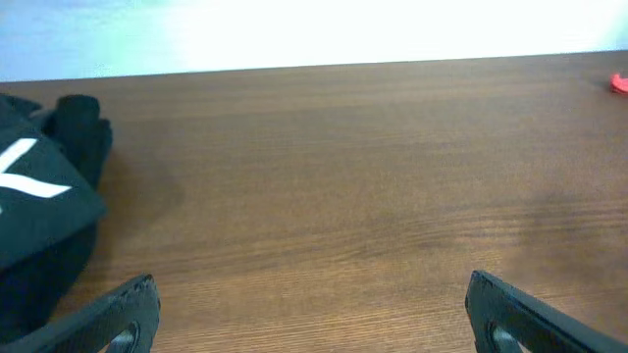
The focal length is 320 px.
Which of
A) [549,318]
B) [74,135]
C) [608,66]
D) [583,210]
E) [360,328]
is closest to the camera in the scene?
[549,318]

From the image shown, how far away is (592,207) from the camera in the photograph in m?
0.377

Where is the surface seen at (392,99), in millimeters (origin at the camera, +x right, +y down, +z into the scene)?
(130, -131, 536)

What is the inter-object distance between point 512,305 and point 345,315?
0.760 feet

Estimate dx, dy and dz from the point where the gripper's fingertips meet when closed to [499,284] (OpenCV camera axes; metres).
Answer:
(0.048, -0.006, -0.014)

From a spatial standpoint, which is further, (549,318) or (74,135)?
(74,135)

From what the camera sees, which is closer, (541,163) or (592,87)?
(541,163)

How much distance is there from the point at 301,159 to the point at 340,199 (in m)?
0.084

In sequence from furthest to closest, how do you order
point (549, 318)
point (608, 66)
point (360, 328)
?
point (608, 66) → point (360, 328) → point (549, 318)

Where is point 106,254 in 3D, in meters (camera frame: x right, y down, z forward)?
(-0.213, 0.079, 0.322)

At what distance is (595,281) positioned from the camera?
0.310 meters

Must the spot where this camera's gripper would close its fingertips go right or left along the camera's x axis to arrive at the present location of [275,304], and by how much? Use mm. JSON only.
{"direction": "left", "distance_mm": 36}

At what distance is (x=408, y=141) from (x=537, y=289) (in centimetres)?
23.7

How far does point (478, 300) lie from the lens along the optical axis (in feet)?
0.294

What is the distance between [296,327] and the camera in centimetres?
27.6

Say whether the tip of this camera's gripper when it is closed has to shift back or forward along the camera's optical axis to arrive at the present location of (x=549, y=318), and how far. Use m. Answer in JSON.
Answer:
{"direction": "back", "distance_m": 0.030}

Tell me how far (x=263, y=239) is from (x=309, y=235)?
4.9 centimetres

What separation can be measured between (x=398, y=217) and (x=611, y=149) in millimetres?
355

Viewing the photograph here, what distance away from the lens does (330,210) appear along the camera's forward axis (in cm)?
36.7

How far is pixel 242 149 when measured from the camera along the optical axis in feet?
1.445

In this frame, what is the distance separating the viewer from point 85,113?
0.346 meters

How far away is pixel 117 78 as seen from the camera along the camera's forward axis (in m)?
0.569

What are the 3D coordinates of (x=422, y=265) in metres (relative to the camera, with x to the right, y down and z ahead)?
(0.108, 0.089, 0.321)

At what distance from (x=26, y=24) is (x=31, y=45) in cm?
3.6

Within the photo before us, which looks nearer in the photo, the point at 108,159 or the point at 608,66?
the point at 108,159

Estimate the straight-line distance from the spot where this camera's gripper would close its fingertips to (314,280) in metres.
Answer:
0.222

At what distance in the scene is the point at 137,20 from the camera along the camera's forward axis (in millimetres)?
521
